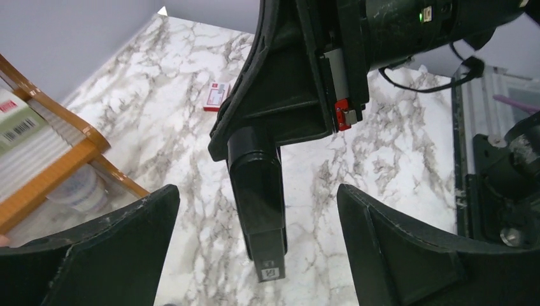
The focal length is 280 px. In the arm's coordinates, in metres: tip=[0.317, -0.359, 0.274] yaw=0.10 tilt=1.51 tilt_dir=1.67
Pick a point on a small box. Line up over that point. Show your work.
Small box: pixel (21, 121)
Going straight down, the gripper lands at: (259, 191)
Gap right in the image ≈ -0.239 m
Gap up in the image ≈ 0.117 m
Image right, in the arm's axes = (cos(yaw), sin(yaw)) = (cos(0.10), sin(0.10)) = (0.995, 0.100)
Image up, in the arm's axes = (-sin(yaw), cos(yaw)) = (-0.100, 0.995)
Move = gap right * image right + gap up * image up = -0.239 * (0.995, 0.100) + 0.117 * (-0.100, 0.995) = (-0.250, 0.093) m
New position = tip + move = (0.317, -0.359) + (-0.250, 0.093) = (0.067, -0.266) m
Distance to move = sqrt((-0.250)^2 + 0.093^2) = 0.267 m
Lined up before moving (within 0.02 m)? 0.267 >= 0.02, so no
